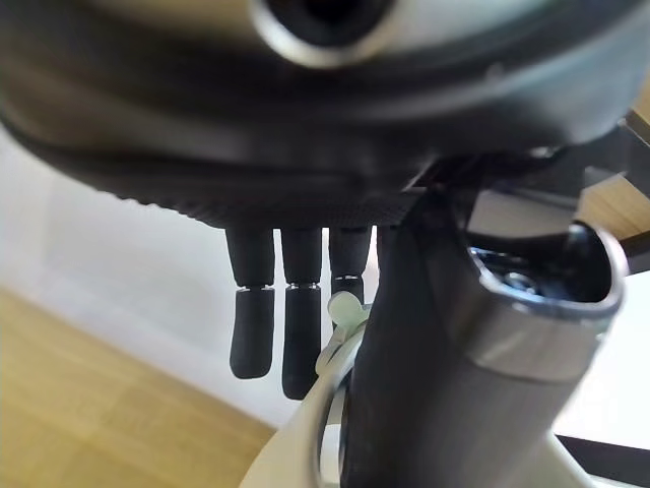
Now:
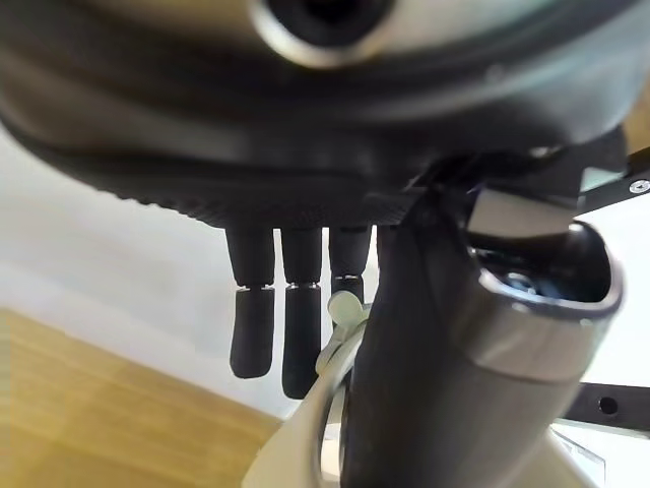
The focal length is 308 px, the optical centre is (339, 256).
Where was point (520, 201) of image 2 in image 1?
on the gripper
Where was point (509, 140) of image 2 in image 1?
on the gripper
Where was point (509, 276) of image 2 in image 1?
on the gripper
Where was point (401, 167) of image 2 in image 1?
on the gripper
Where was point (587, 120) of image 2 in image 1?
on the gripper
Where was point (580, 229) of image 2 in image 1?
on the gripper
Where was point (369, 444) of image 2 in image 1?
on the gripper
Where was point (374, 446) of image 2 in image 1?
on the gripper
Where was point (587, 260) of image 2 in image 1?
on the gripper
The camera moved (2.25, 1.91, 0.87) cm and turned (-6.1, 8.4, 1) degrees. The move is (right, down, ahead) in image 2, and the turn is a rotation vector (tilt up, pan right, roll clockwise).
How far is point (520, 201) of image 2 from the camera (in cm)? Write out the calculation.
Same point in image 1: it moves with the camera, so can't triangulate
Depth ≈ 5.4 cm
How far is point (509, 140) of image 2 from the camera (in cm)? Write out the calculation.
Same point in image 1: it moves with the camera, so can't triangulate
Depth ≈ 5.0 cm
